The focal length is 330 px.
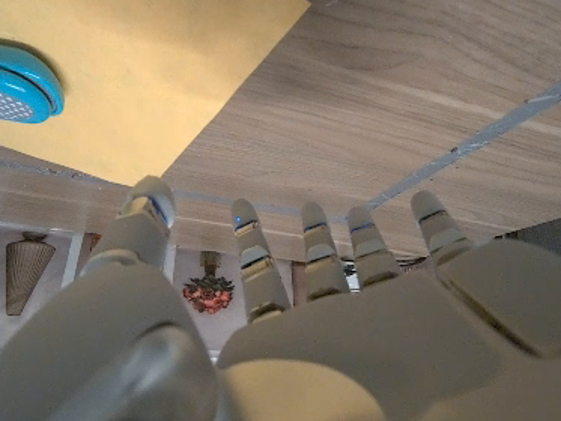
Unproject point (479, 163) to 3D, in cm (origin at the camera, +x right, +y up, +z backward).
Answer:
(17.1, 3.7, -30.2)

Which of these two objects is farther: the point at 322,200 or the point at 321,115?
the point at 322,200

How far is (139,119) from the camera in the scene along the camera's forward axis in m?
0.268

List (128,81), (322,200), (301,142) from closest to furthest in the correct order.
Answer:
1. (128,81)
2. (301,142)
3. (322,200)

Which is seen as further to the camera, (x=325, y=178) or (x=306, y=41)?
(x=325, y=178)

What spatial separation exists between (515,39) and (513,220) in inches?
11.34

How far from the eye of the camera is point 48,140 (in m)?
0.305

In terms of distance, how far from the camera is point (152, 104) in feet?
0.820

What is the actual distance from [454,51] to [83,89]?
247 mm

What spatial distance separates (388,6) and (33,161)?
36.8 centimetres

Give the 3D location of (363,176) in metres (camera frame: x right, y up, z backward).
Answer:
(0.080, 0.030, -0.336)

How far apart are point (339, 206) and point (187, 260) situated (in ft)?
1.103

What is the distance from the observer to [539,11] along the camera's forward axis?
174 millimetres

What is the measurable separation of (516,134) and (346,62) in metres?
0.152

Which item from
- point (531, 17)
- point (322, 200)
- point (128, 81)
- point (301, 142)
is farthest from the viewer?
point (322, 200)

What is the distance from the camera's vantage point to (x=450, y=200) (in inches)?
14.79

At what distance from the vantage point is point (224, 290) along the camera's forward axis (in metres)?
0.615

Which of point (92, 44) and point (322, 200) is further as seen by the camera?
point (322, 200)

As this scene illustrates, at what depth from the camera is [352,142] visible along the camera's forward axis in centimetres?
28.2

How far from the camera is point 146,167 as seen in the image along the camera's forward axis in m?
0.341

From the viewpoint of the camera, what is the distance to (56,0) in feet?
0.574

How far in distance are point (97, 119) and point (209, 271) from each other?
15.40 inches

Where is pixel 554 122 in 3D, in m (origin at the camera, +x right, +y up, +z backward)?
(0.192, 0.057, -0.249)
